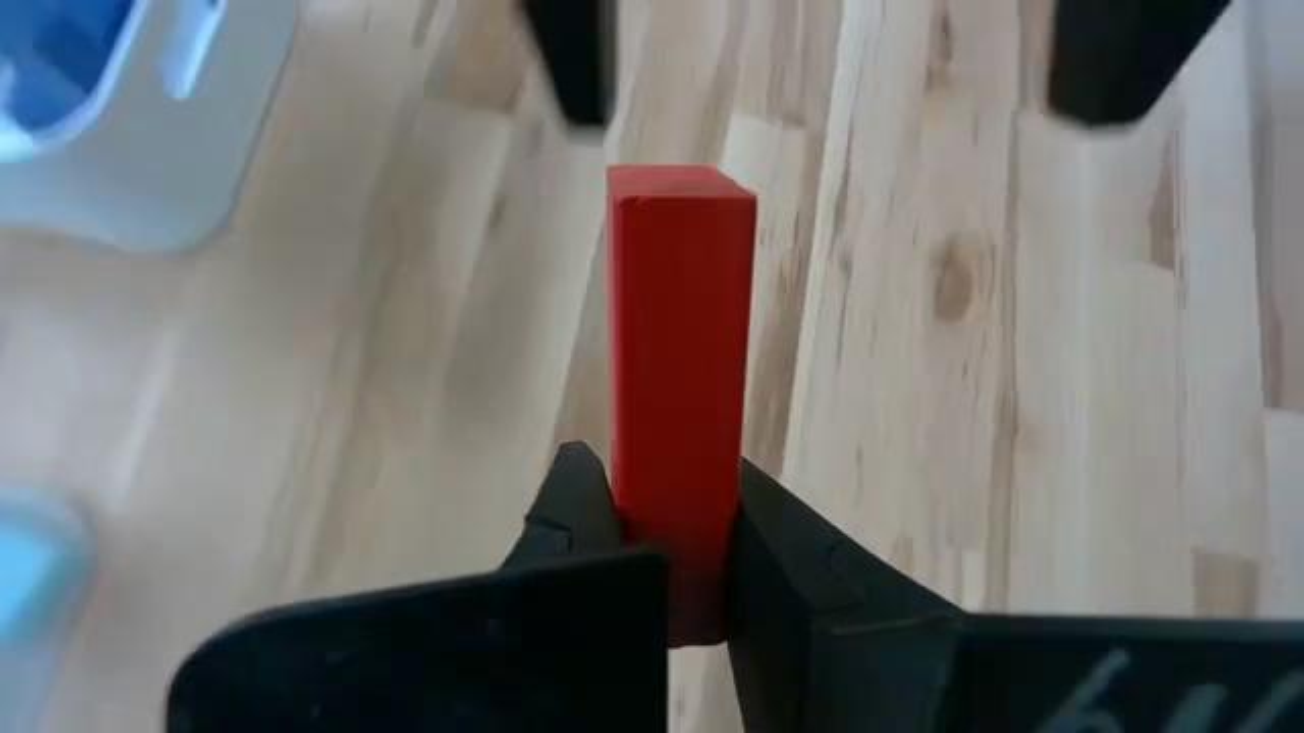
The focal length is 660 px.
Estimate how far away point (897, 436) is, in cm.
26.8
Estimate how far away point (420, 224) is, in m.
0.256
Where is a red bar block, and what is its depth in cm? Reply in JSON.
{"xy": [681, 235], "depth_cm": 6.7}
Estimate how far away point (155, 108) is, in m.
0.187
